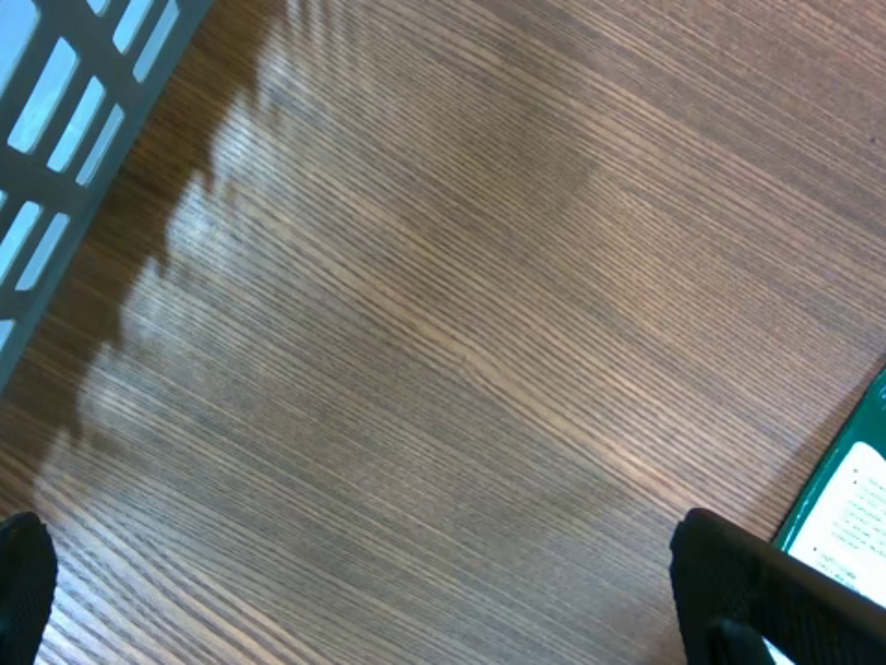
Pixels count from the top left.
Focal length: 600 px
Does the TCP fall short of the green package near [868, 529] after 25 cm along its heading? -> No
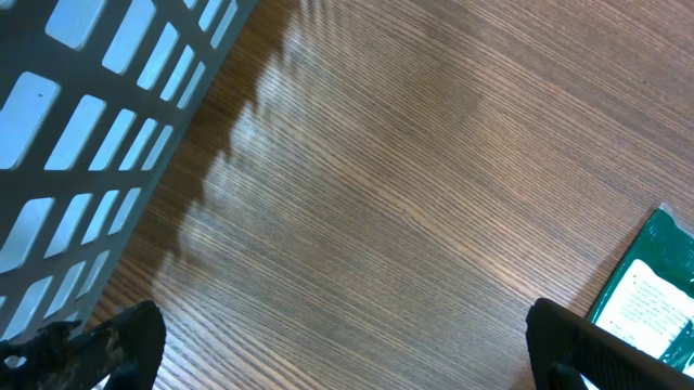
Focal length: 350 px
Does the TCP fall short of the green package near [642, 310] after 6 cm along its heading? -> Yes
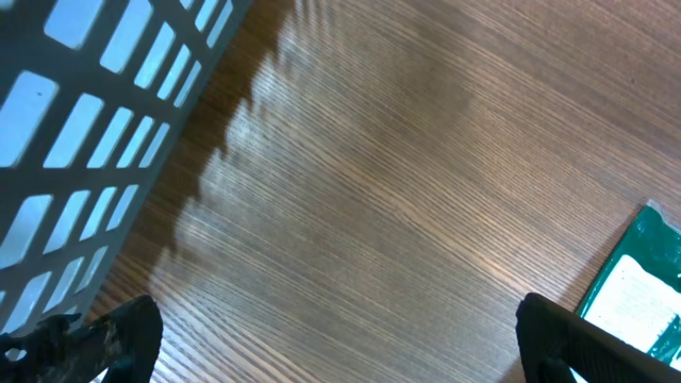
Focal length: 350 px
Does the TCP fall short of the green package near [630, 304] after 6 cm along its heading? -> Yes
